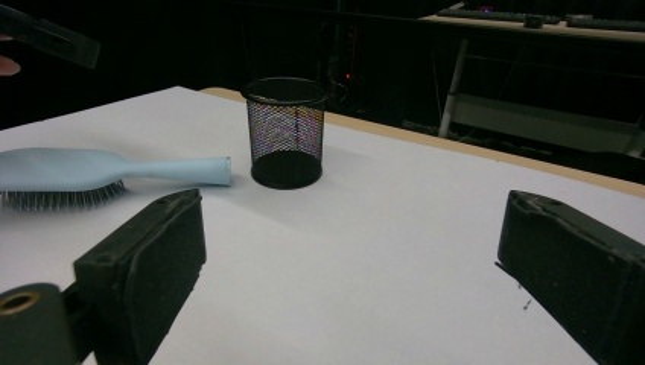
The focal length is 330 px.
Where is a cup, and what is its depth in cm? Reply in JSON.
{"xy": [283, 158], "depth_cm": 33.9}
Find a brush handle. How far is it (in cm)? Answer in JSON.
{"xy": [200, 171], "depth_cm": 33.9}
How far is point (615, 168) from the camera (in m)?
0.906
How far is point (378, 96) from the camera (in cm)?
198.4
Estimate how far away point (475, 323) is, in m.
0.223
